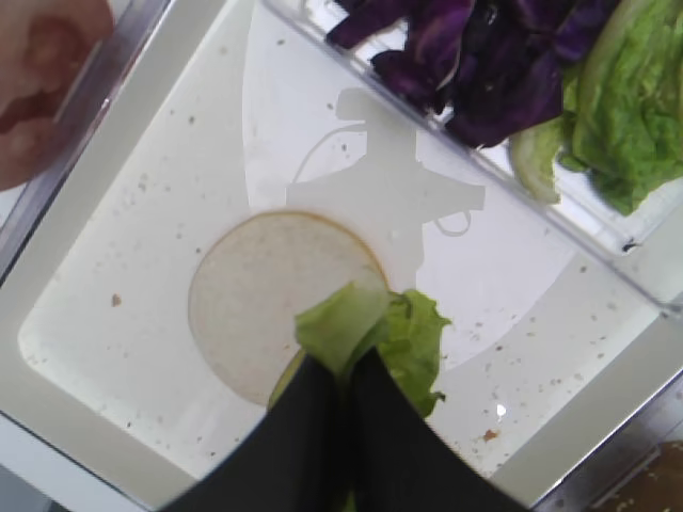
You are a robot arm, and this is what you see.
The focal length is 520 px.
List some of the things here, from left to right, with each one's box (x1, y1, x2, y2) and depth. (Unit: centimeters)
- pink ham slice: [0, 0, 113, 190]; 17.9 cm
- clear plastic container: [0, 0, 171, 282]; 20.8 cm
- white tray: [0, 0, 658, 507]; 23.2 cm
- round beige bread slice: [189, 211, 386, 405]; 24.0 cm
- clear plastic container: [264, 0, 683, 316]; 23.1 cm
- purple cabbage: [371, 0, 474, 112]; 18.9 cm
- purple cabbage: [446, 49, 562, 147]; 19.7 cm
- purple cabbage: [451, 13, 547, 116]; 19.8 cm
- purple cabbage: [462, 1, 505, 54]; 20.3 cm
- clear plastic container: [535, 374, 683, 512]; 24.8 cm
- purple cabbage: [553, 0, 619, 63]; 19.4 cm

